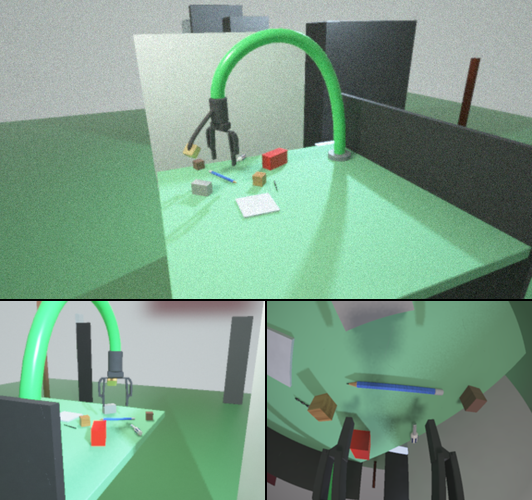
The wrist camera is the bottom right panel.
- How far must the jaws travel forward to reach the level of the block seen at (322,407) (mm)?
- 33 mm from the fingertips.
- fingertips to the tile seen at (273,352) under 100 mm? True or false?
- false
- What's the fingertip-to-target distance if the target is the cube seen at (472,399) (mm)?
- roughly 133 mm
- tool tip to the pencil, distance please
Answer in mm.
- Something like 54 mm.
